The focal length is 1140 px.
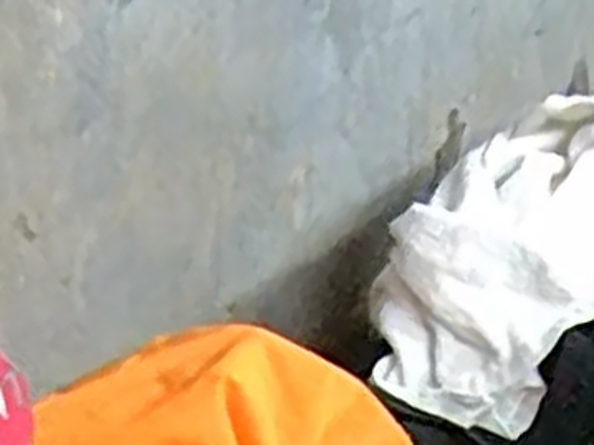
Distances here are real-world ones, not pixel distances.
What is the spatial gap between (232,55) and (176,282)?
140mm

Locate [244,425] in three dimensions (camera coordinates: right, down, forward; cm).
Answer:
(-2.3, 8.9, 50.0)

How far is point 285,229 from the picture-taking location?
0.750m

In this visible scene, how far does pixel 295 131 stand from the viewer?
725mm

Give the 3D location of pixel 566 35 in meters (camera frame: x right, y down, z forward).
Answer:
(0.231, -0.161, 0.964)

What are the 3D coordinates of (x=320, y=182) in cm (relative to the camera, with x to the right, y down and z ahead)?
(1.6, -2.6, 76.1)

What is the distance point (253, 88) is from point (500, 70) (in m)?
0.263

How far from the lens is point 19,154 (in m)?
0.592

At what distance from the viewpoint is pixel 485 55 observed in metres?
0.860

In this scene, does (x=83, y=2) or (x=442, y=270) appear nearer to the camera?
(x=83, y=2)

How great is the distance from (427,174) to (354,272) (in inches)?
4.72

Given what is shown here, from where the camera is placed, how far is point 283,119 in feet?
2.342

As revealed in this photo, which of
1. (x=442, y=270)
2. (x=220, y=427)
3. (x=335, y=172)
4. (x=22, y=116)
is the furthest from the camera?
(x=335, y=172)

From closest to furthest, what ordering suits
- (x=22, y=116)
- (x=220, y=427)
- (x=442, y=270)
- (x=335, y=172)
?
1. (x=220, y=427)
2. (x=22, y=116)
3. (x=442, y=270)
4. (x=335, y=172)

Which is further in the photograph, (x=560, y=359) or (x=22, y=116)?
(x=560, y=359)

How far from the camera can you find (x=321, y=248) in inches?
30.41

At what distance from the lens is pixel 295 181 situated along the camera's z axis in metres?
0.742

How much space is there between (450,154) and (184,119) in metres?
0.260

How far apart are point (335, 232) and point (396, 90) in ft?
0.359

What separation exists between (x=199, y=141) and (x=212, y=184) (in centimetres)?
3.2

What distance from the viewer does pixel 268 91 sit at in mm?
701

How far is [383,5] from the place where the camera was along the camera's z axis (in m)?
0.747

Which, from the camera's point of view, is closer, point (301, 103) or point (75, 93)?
point (75, 93)
